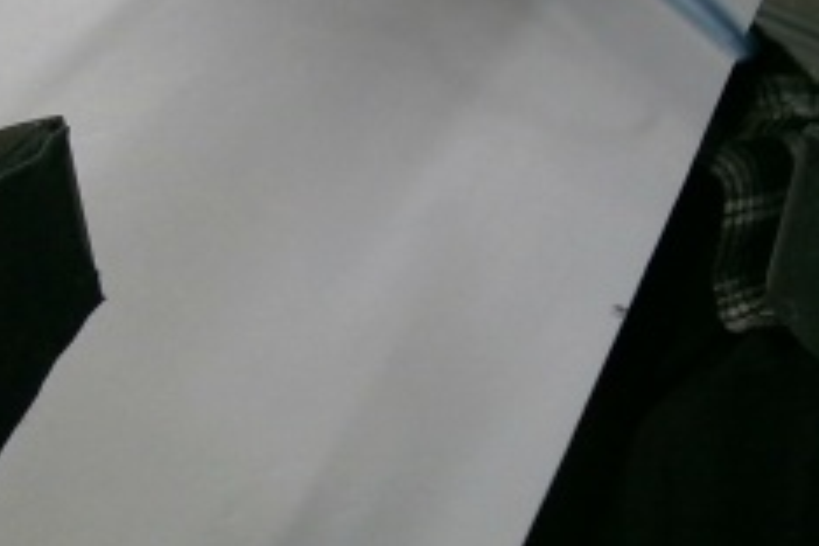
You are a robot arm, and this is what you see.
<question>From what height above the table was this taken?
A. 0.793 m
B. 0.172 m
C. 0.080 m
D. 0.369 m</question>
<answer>B. 0.172 m</answer>
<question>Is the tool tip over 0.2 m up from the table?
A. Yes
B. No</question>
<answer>B. No</answer>
